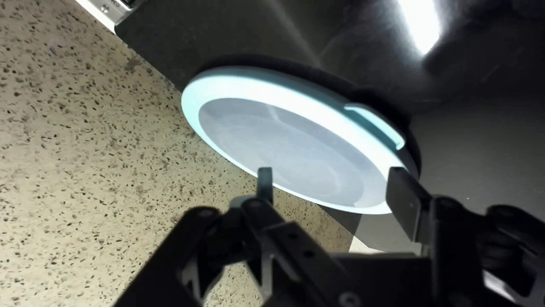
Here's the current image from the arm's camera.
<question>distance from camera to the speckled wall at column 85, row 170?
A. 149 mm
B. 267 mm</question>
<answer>B. 267 mm</answer>
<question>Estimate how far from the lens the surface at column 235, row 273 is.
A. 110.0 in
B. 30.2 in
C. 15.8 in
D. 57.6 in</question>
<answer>C. 15.8 in</answer>
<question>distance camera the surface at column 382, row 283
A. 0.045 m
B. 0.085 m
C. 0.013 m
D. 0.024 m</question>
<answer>B. 0.085 m</answer>
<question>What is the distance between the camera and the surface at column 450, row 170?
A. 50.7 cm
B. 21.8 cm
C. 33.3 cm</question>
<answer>B. 21.8 cm</answer>
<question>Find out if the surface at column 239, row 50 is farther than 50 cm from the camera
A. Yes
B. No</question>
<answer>B. No</answer>
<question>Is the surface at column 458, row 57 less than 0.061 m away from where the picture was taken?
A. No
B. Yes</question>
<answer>A. No</answer>
